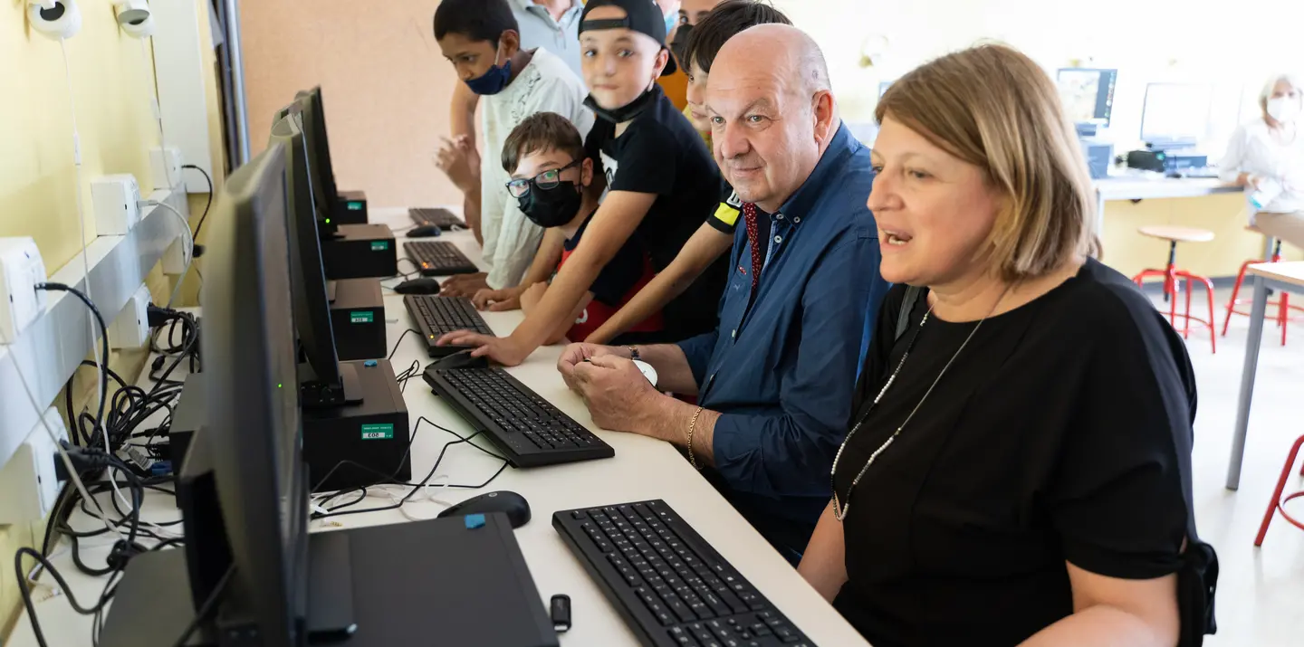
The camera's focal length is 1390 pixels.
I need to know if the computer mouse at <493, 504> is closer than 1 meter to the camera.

Nope

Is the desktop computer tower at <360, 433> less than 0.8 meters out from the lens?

Nope

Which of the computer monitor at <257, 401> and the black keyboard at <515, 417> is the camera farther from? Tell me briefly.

The black keyboard is farther.

